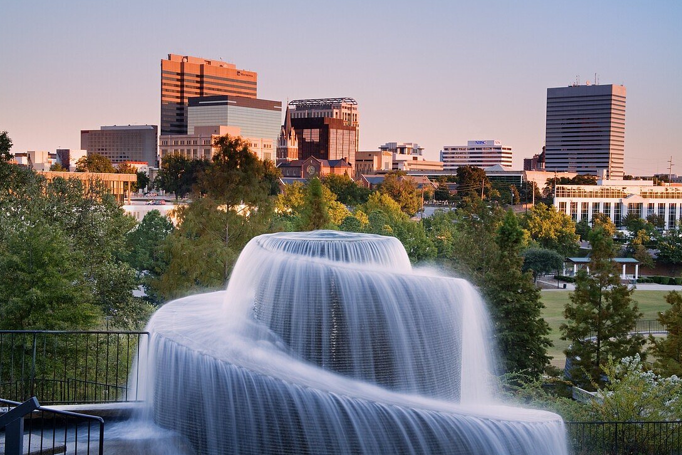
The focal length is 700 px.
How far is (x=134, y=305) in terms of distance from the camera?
2416 centimetres

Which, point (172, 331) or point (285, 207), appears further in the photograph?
point (285, 207)

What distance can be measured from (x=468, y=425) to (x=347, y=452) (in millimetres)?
1681

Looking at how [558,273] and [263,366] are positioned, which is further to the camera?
[558,273]

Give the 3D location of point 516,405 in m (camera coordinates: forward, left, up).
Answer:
(15.51, -3.86, -3.91)

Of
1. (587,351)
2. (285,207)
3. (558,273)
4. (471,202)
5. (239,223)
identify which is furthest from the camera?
(285,207)

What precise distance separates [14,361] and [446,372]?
10.3 m

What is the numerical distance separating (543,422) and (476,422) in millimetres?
1283

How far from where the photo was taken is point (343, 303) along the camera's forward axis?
10805 mm

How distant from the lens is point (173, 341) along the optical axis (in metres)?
11.0

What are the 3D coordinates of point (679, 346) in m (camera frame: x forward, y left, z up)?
(21.02, -10.09, -3.56)

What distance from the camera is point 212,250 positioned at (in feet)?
89.4

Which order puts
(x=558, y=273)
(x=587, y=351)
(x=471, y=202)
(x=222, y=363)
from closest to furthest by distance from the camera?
(x=222, y=363), (x=587, y=351), (x=471, y=202), (x=558, y=273)

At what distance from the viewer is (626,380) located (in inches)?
584

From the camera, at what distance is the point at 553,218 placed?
242 feet

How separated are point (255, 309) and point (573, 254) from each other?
209ft

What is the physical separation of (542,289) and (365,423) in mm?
47545

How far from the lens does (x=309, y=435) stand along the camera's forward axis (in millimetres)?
9571

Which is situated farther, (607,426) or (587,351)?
(587,351)

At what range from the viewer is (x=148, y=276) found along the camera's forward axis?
110 feet

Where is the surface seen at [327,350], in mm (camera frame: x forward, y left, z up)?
(10735, 210, -1867)

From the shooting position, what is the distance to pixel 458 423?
9605 millimetres

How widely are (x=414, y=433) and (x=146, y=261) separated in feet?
111
